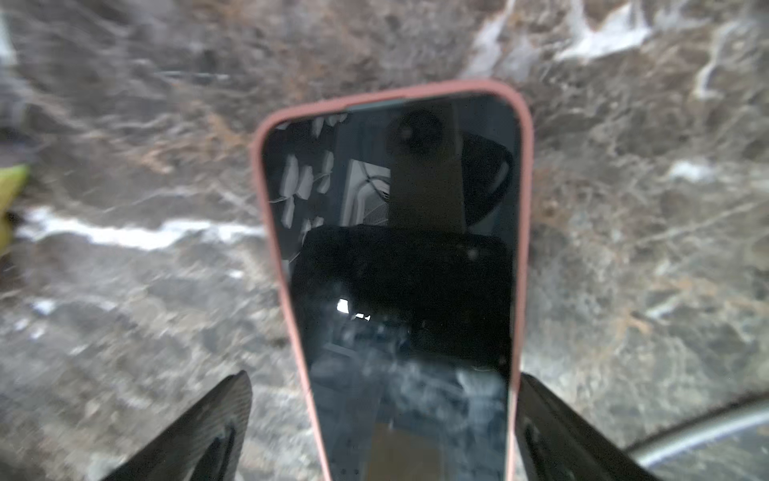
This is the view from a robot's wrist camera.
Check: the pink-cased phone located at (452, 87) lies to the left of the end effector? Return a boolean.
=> false
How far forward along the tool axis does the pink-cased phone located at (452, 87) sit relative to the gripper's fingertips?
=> 0.8 inches
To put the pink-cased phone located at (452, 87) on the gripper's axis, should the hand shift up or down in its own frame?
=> up
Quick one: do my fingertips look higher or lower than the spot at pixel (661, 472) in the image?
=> higher
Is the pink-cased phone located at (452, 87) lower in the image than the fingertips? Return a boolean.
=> false
